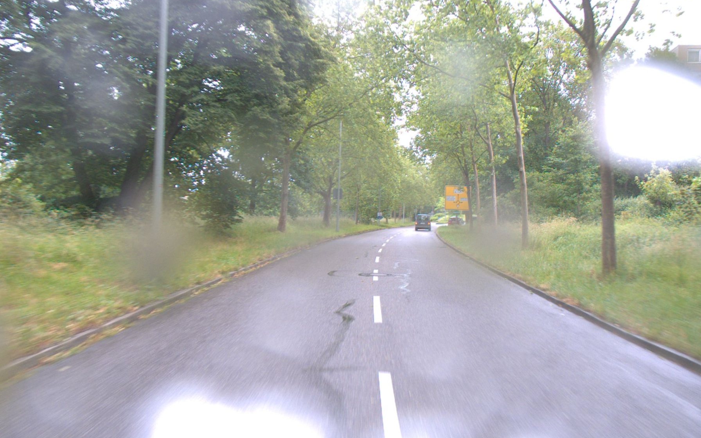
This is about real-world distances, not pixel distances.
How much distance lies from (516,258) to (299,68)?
1195 cm

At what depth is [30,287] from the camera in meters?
10.1

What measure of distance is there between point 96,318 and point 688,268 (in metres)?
12.0

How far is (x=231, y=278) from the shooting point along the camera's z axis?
581 inches

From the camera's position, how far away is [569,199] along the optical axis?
125 ft

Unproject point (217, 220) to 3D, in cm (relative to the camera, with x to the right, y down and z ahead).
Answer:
(-579, 6, 2751)

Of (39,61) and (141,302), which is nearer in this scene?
(141,302)

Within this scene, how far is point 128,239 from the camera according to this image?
18.0 metres

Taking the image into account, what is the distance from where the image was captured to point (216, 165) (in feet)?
89.3

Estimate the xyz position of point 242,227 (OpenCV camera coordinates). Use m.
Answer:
(-5.28, 0.40, 30.92)

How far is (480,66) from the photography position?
2307 cm

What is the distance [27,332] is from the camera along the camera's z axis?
666 cm

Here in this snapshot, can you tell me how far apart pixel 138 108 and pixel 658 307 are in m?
17.7

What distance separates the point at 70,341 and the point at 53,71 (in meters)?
16.2

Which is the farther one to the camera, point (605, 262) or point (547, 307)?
point (605, 262)

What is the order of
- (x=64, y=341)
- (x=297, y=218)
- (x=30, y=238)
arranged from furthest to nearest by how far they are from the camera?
1. (x=297, y=218)
2. (x=30, y=238)
3. (x=64, y=341)

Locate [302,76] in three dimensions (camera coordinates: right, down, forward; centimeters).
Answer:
(-204, -573, 2671)

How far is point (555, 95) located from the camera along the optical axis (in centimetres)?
4854

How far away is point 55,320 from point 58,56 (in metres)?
13.9

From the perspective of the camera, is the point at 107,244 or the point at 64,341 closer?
the point at 64,341

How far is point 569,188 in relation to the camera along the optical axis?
37.3 m

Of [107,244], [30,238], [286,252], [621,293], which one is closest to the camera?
[621,293]

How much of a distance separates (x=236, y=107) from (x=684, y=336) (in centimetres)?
1691
